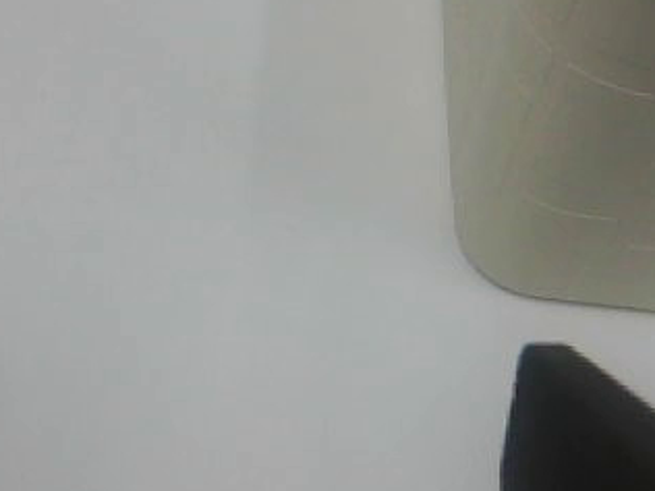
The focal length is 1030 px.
Q1. What's the distance to the beige bin at pixel column 651, row 148 from the camera position?
A1. 0.332 meters

Q2. What's the distance to the spot at column 299, row 257 from the camera position?
A2. 0.417 meters

Q3. What's the distance to the spot at column 399, row 272 from the camera position?
A3. 0.420 meters

Q4. What's the distance to the spot at column 332, row 179 from the camera position?
A4. 0.441 meters

Q5. What's the distance to the spot at column 202, row 129 from the camera position?
A5. 0.447 meters

Q6. What's the distance to the spot at column 568, row 286 from the camera position?
A6. 0.408 meters

